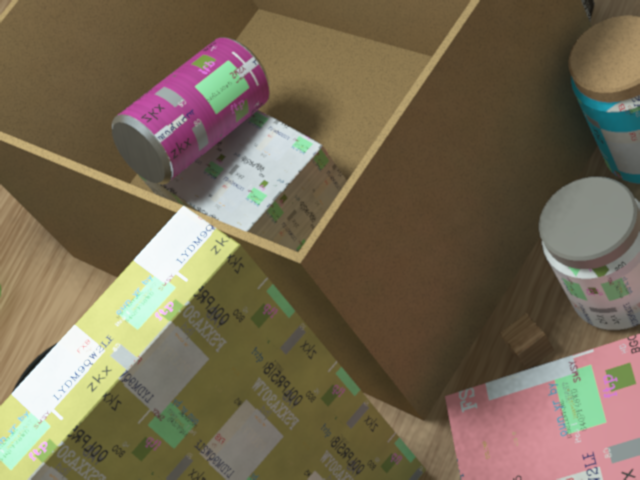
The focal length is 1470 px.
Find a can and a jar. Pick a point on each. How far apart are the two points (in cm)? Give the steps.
Can: pixel (191, 110), depth: about 114.9 cm
Jar: pixel (596, 250), depth: about 97.5 cm
Offset across the image: about 30.3 cm
Depth offset = 114.9 - 97.5 = 17.4 cm
Straight-line distance = sqrt(offset across the image^2 + depth offset^2) = sqrt(30.3^2 + 17.4^2) = 34.9 cm
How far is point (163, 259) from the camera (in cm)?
84.3
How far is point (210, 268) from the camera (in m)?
0.824
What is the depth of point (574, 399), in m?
1.005
